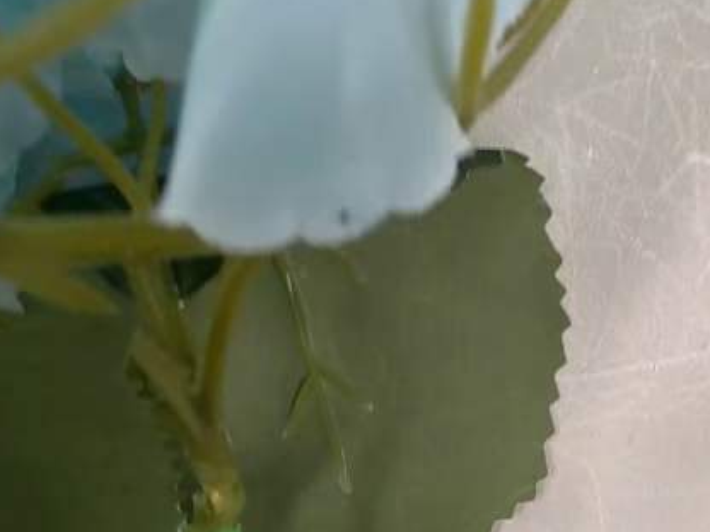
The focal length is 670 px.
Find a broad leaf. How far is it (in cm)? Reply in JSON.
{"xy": [458, 340], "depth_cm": 10.8}
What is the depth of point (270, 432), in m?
0.11
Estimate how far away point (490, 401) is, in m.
0.11
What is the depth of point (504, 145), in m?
0.10
